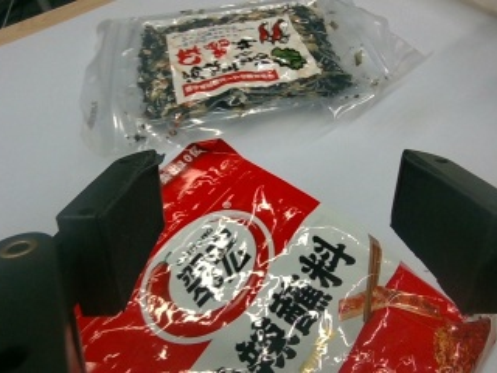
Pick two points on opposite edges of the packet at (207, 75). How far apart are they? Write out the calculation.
Real size ≈ 27.3 cm
Opposite edges: (83, 91), (411, 49)
Apparent size = √((411 − 83)² + (91 − 49)²) = 331 px
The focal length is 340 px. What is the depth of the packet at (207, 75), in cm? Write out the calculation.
Distance from the camera = focal length × real size ÷ apparent size = 340 × 27.3 ÷ 331 = 28.0 cm
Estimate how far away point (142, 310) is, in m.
0.180
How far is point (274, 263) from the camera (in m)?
0.194
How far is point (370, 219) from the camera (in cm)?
21.6
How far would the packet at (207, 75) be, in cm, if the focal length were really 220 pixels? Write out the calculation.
Distance from the camera = focal length × real size ÷ apparent size = 220 × 27.3 ÷ 331 = 18.1 cm
